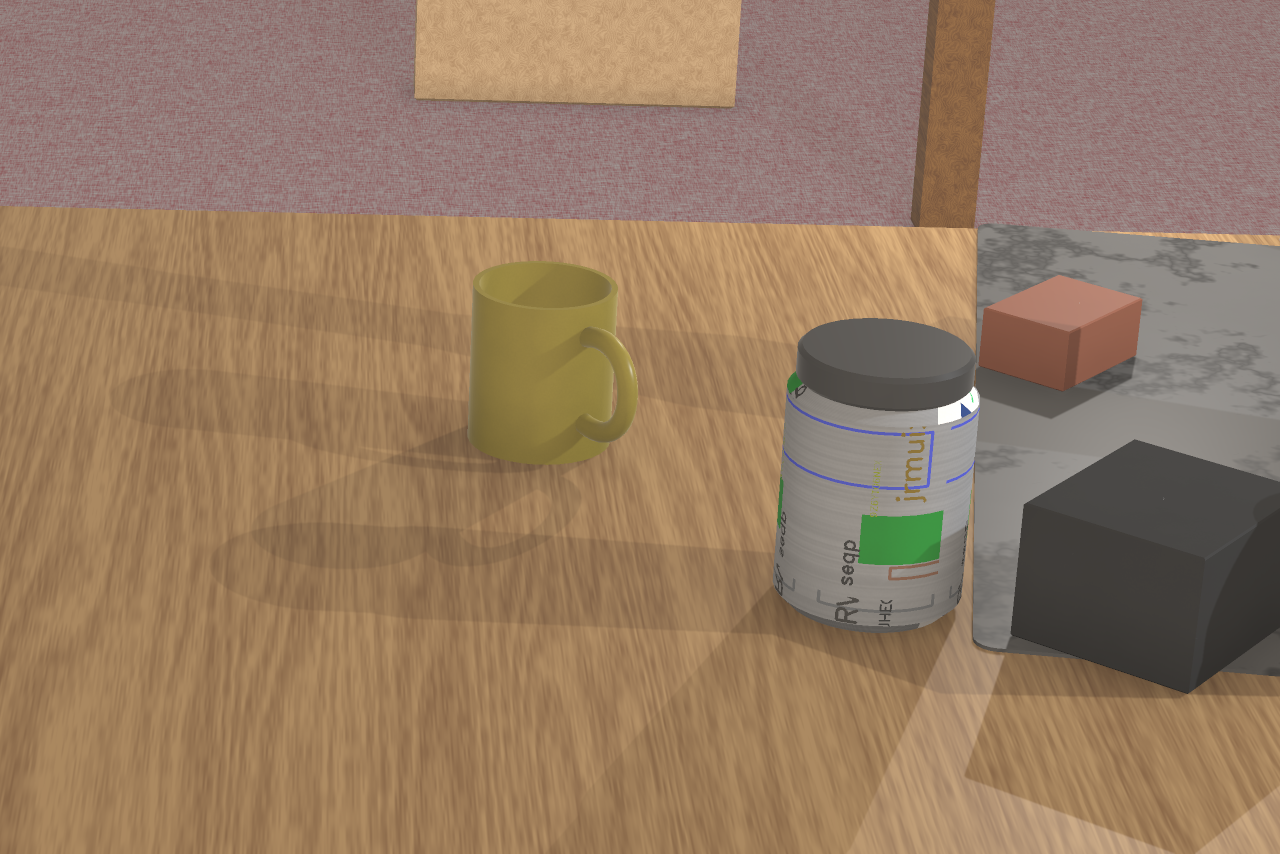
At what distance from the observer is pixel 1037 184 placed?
417.5 centimetres

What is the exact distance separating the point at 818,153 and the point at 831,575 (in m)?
2.82

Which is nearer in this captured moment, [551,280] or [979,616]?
[979,616]

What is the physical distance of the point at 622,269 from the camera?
6.216 feet

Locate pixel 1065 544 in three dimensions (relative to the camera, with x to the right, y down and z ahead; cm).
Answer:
(18.0, 5.0, 144.3)

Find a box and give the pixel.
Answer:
[1151, 565]

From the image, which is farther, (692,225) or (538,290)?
(692,225)

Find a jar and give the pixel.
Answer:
[876,475]

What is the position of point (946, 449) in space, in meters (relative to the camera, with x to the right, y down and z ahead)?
(0.130, 0.010, 1.444)

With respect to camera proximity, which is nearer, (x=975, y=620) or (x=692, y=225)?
(x=975, y=620)

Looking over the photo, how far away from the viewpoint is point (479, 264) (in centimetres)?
189.0

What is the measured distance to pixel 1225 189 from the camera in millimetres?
4195

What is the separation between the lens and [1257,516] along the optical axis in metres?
1.45

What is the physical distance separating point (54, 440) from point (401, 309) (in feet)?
0.83

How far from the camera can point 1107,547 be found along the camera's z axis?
1.43m

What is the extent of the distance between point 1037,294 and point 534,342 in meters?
0.32

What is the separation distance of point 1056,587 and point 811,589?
0.10 meters

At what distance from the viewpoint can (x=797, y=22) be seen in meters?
4.82

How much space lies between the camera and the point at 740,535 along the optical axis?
5.126 ft
